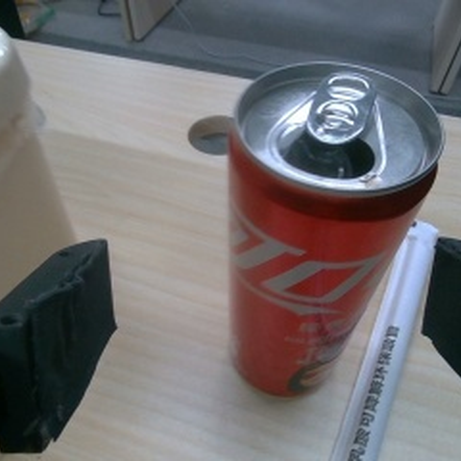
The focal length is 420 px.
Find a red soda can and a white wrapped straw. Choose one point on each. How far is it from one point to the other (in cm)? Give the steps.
Red soda can: pixel (323, 239), depth ≈ 10.8 cm
White wrapped straw: pixel (388, 346), depth ≈ 21.6 cm
Offset in the image plane ≈ 8.3 cm
Depth offset = 21.6 − 10.8 = 10.8 cm
Straight-line distance = √(offset in the image plane² + depth offset²) = √(8.3² + 10.8²) = 13.6 cm
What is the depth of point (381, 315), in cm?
23.3
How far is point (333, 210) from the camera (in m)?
0.101
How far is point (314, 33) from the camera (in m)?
1.758
